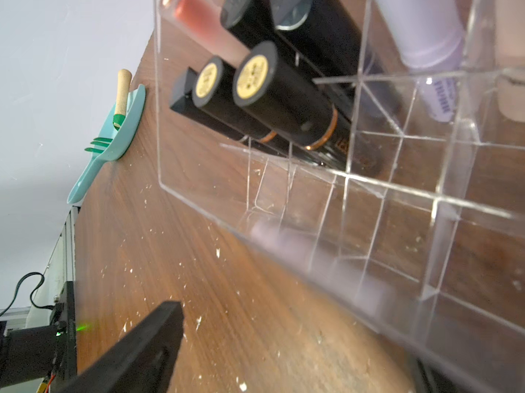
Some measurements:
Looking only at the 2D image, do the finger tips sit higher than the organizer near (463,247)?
No.

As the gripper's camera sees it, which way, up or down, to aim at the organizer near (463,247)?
Up.

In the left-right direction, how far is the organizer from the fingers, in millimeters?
Right by 72 mm.

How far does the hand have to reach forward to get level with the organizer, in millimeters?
13 mm.

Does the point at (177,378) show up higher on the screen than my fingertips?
No.

